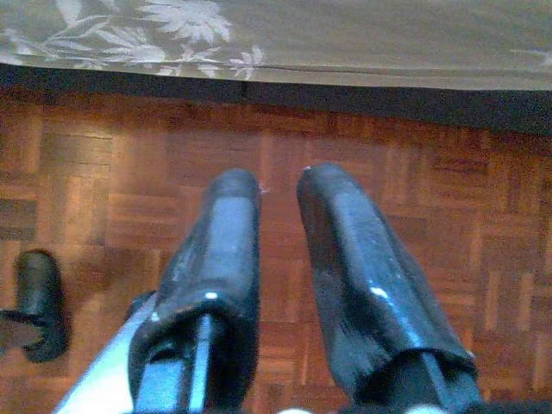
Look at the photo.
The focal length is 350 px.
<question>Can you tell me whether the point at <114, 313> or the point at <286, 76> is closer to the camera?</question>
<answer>the point at <286, 76></answer>
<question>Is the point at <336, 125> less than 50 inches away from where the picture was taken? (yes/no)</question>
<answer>yes</answer>
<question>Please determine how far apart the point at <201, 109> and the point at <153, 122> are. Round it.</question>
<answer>approx. 4 inches</answer>
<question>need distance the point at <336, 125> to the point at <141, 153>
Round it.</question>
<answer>approx. 15 inches</answer>
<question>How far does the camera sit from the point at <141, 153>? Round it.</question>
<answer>approx. 26 inches</answer>
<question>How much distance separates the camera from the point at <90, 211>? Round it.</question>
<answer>approx. 26 inches</answer>
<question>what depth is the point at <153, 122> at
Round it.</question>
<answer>approx. 26 inches</answer>
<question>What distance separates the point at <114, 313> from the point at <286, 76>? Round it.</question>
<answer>approx. 22 inches</answer>
